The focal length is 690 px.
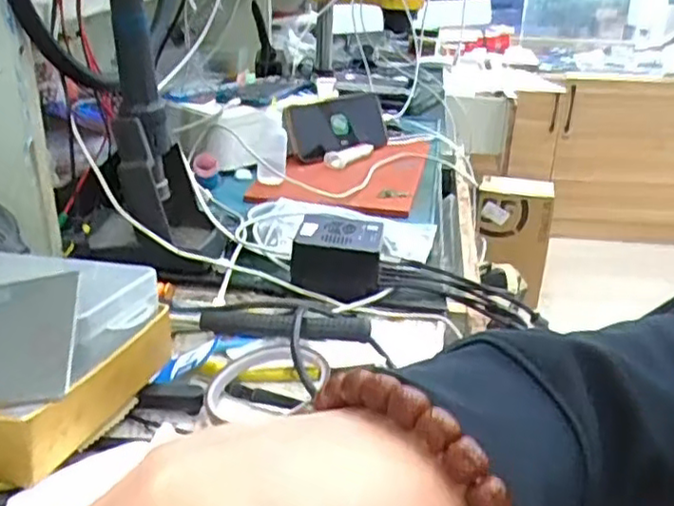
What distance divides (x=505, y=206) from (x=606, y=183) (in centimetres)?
68.5

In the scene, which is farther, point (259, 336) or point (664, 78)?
point (664, 78)

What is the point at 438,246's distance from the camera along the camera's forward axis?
0.74 metres

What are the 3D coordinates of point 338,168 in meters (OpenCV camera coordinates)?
(0.003, -0.114, 0.934)

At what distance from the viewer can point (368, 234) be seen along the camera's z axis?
63.9cm

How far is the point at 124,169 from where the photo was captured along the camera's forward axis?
628 millimetres

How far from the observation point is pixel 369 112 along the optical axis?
1.04 metres

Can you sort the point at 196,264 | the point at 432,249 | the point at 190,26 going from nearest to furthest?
the point at 196,264
the point at 432,249
the point at 190,26

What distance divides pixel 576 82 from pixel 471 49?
1.480 feet

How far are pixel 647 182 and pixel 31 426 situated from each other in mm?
2681

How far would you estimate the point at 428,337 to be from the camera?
2.063 feet

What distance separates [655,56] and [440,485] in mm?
2793

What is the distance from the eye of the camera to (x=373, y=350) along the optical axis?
542mm

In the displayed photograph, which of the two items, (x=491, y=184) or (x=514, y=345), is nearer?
(x=514, y=345)

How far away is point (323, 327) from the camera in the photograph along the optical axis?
54.8 cm

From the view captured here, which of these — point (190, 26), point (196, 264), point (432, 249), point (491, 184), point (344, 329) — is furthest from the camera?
point (491, 184)

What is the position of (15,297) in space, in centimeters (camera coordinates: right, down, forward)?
(-18.9, 2.6, 40.5)

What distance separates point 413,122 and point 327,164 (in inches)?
12.36

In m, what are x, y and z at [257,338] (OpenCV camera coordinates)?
(-0.063, 0.068, 0.548)

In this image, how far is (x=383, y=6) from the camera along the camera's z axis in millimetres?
1316

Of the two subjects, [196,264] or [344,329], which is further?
[196,264]

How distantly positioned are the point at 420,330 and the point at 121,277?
273 mm

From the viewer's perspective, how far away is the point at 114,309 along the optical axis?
43.0 cm
